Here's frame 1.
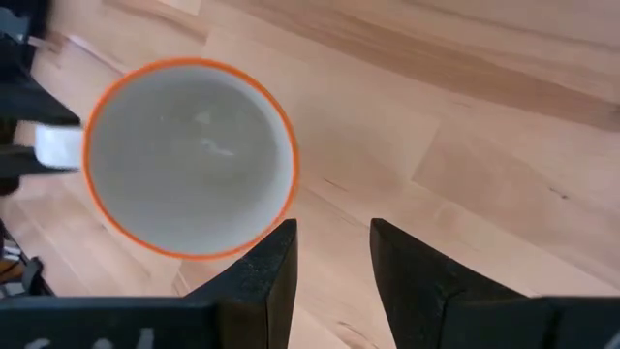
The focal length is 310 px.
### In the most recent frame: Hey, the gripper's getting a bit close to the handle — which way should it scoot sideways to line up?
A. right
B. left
B

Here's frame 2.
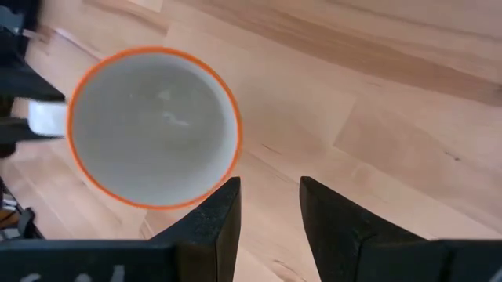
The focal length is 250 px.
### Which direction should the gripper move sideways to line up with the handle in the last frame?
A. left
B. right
A

